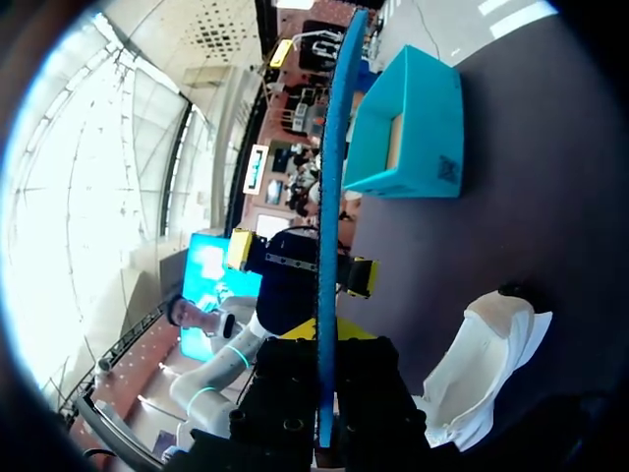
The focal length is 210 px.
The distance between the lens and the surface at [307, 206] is 208 cm.
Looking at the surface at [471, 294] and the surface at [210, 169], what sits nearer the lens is the surface at [471, 294].
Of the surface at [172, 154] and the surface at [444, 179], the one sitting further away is the surface at [172, 154].
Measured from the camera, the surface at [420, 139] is 28 cm away.
